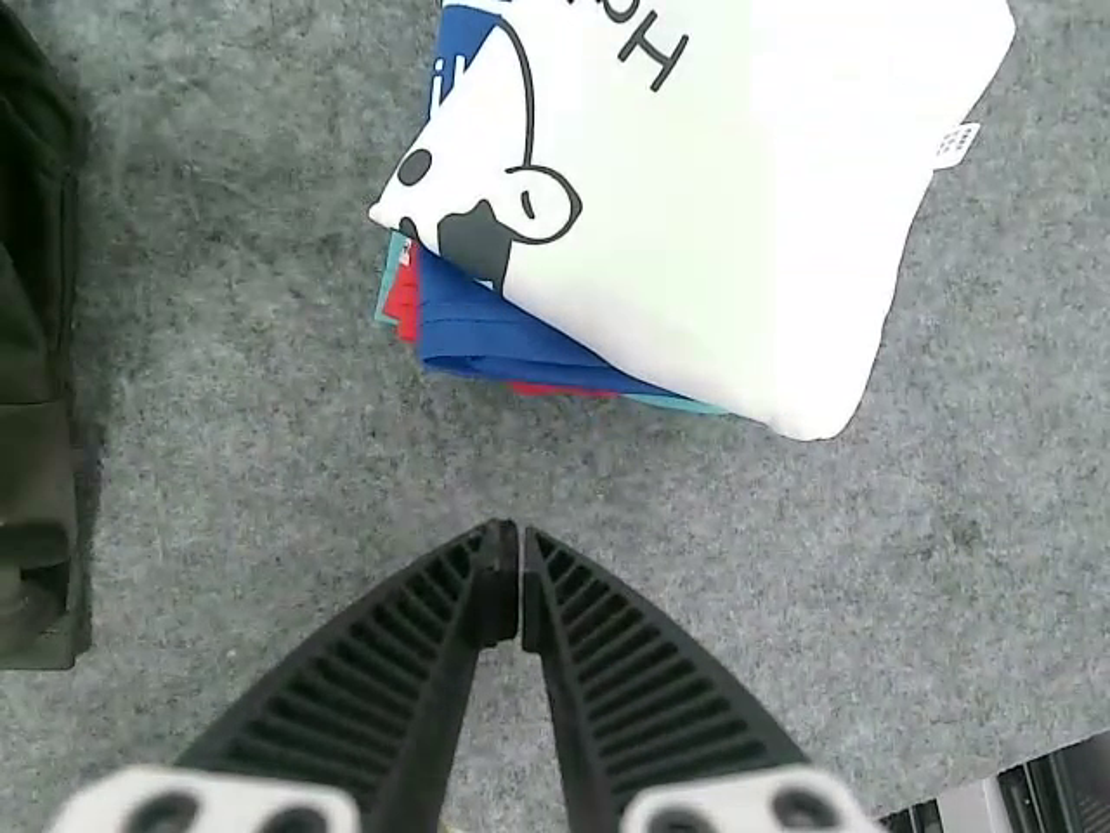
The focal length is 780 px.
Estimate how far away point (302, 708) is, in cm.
8.8
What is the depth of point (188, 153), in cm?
25.9
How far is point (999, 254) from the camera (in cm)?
32.3
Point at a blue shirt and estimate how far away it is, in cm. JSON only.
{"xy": [505, 330], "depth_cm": 22.0}
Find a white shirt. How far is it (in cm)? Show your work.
Location: (729, 191)
Opposite edges: (485, 47), (908, 226)
Span in pixels = √((908 − 485)² + (226 − 47)²) = 459 px
Real span ≈ 13.0 cm
Distance from the camera = focal length × real span ÷ span in pixels = 780 × 13.0 ÷ 459 = 22.1 cm
